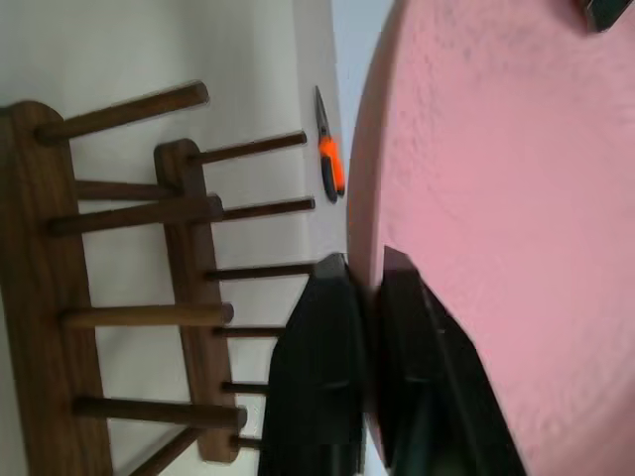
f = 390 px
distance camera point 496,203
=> around 0.136 m
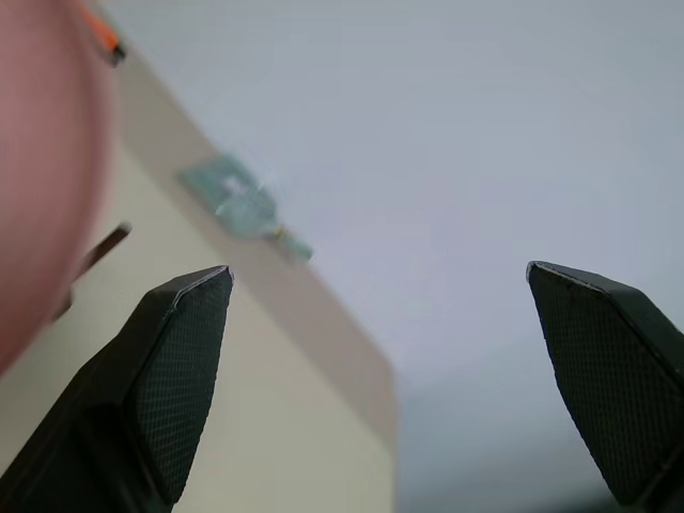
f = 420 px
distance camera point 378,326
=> around 0.747 m
